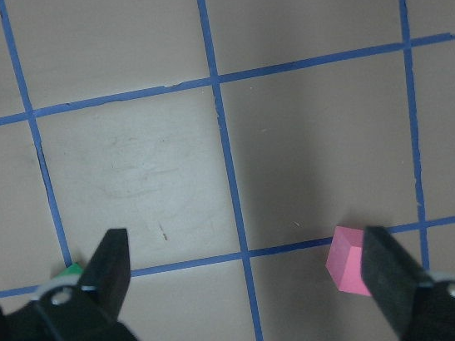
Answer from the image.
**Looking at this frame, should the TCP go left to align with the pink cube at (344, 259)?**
No.

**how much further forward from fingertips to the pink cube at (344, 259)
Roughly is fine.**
0.28 metres.

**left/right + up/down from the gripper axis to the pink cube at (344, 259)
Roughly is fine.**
Right 0.13 metres and down 0.16 metres.

